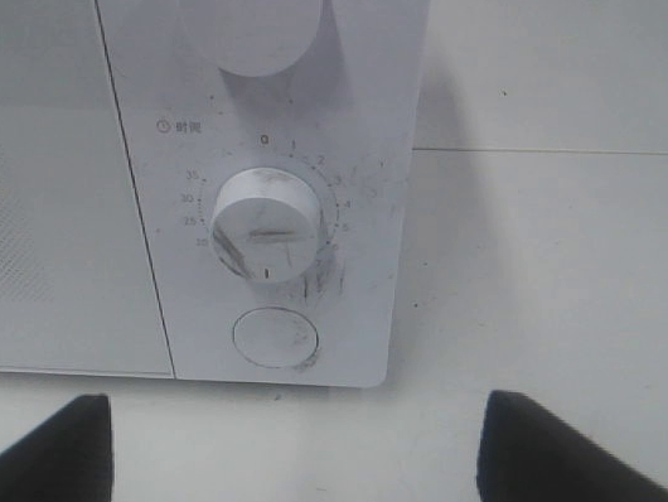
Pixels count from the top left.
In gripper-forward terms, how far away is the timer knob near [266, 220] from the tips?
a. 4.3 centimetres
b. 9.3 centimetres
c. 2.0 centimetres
b
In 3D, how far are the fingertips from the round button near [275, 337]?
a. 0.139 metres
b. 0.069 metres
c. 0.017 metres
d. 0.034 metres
a
